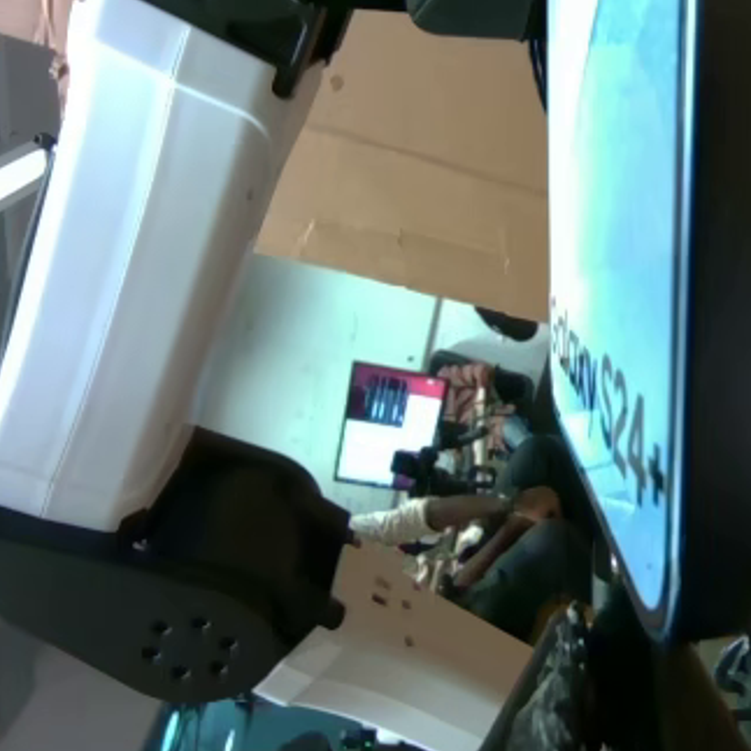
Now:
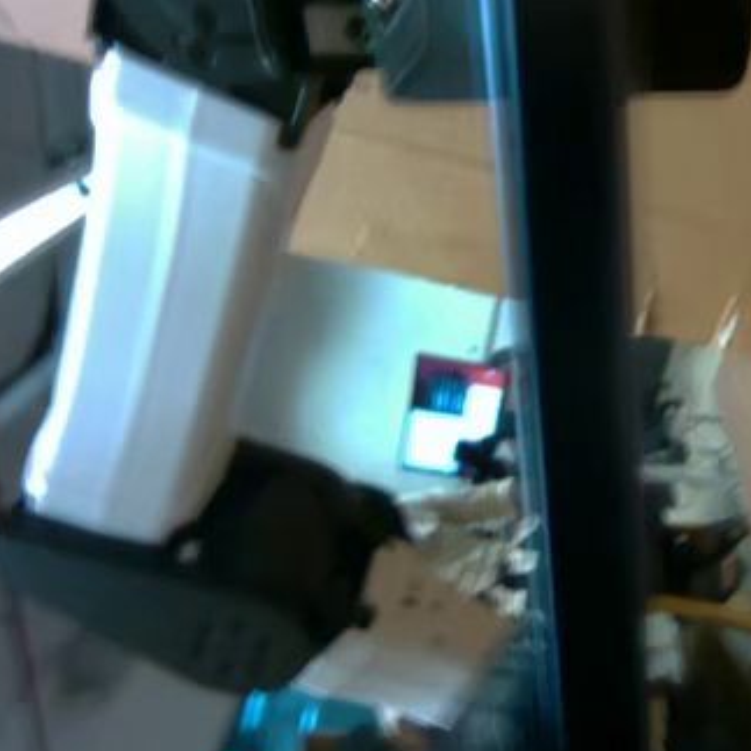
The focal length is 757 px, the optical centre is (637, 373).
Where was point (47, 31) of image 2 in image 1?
out of view
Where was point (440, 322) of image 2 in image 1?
[377, 329]
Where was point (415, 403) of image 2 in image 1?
[349, 413]
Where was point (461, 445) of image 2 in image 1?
[400, 455]
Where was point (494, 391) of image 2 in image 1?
[432, 401]
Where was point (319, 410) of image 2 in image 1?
[248, 420]
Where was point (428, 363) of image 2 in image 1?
[365, 372]
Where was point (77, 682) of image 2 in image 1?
out of view
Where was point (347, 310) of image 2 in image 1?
[279, 316]
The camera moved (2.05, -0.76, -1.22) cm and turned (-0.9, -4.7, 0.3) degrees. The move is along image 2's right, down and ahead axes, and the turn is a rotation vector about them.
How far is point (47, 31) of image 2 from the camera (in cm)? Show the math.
In image 1: out of view, so can't triangulate
Estimated depth ~ 76.2 cm
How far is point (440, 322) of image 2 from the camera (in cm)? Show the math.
In image 1: (377, 329)
Lens distortion: small
With the camera's turn undone = (377, 329) rotated by (0.9, 4.7, -0.3) degrees = (444, 319)
Shift in x = 444 - 440 = 4 px, too small to triangulate
Estimated depth ~ 359.3 cm
